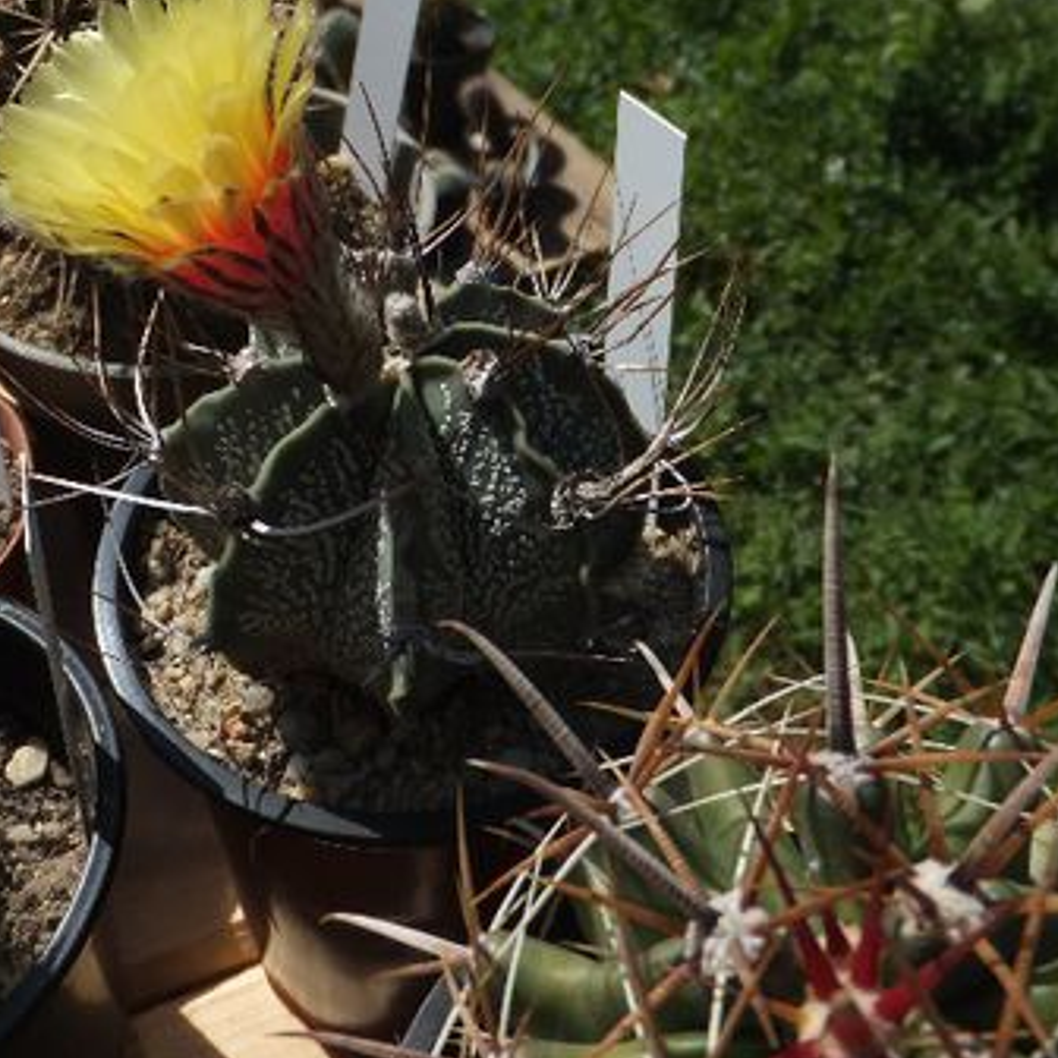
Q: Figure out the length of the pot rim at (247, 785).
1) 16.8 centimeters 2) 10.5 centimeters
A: 2
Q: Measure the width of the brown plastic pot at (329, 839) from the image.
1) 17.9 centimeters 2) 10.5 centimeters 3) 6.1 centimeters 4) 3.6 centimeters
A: 2
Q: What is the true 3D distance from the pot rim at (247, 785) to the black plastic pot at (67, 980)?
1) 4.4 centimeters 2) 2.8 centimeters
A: 1
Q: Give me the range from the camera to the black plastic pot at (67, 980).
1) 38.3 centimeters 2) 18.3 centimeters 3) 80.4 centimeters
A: 1
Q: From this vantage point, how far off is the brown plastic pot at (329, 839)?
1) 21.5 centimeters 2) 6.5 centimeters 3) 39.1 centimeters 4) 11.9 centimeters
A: 3
